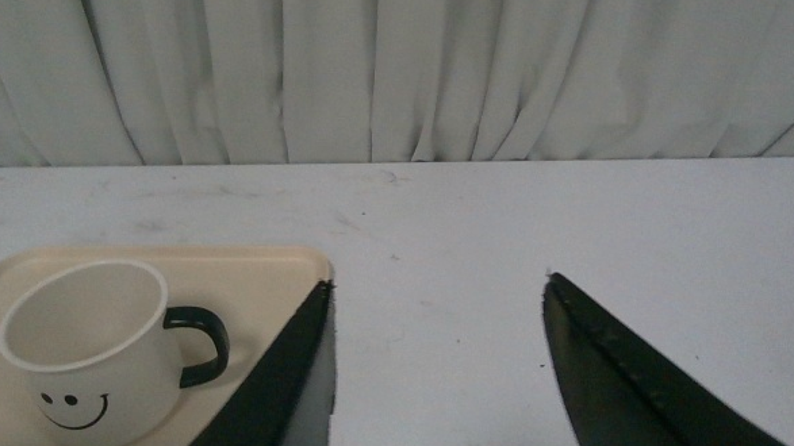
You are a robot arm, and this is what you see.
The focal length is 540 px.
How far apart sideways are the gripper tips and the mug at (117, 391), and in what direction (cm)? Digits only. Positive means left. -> +14.8
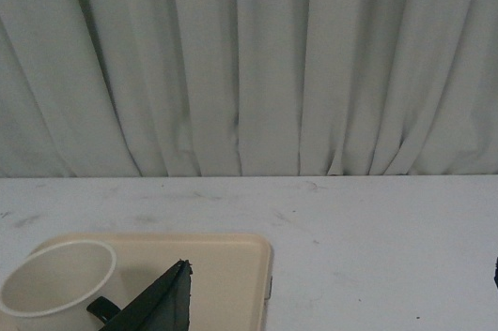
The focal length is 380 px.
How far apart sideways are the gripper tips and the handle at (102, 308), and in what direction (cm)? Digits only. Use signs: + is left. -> +16.5
